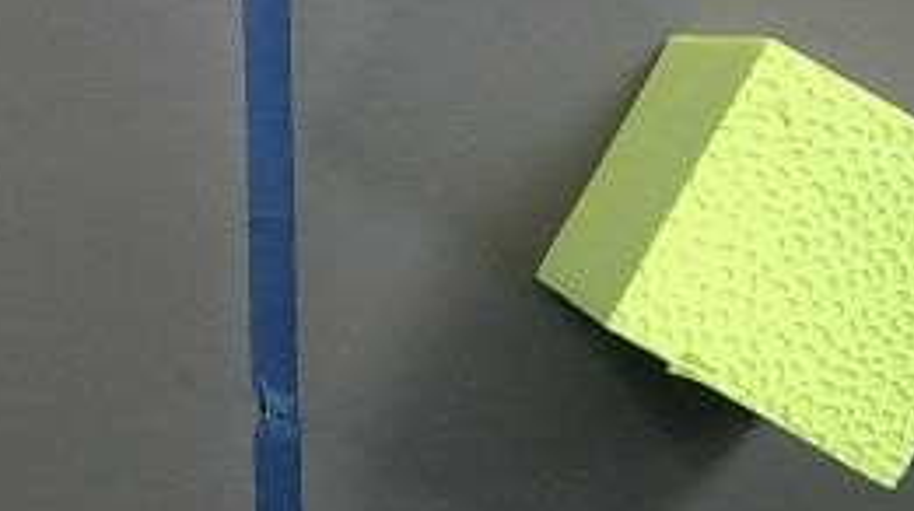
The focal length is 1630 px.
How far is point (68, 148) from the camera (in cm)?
34.3
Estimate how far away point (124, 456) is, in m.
0.344
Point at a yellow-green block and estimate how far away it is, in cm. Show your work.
Pixel: (803, 260)
Edges: (712, 387), (877, 95)
Size in the image = sqrt((877 - 712)^2 + (387 - 95)^2) = 335 px
Real size ≈ 6.0 cm
Distance from the camera = focal length * real size / size in the image = 1630 * 6.0 / 335 = 29.2 cm
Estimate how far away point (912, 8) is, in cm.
35.3
